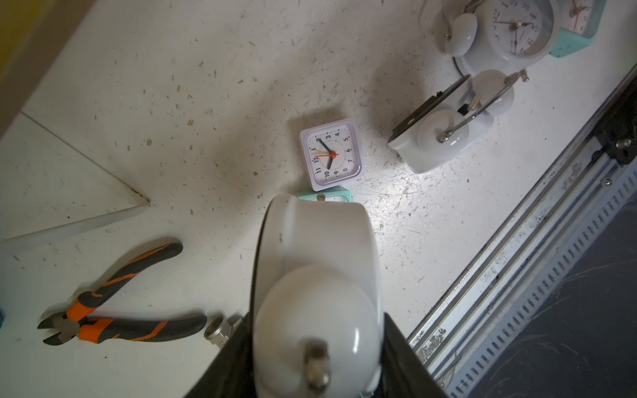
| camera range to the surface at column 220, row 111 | 23.0 cm |
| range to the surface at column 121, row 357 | 24.3 cm |
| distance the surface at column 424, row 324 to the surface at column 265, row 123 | 30.8 cm |
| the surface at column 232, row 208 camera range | 24.2 cm |
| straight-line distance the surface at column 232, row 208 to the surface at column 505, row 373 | 43.0 cm |
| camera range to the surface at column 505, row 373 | 31.5 cm |
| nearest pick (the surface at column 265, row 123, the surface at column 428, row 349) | the surface at column 265, row 123 |
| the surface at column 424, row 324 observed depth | 29.2 cm |
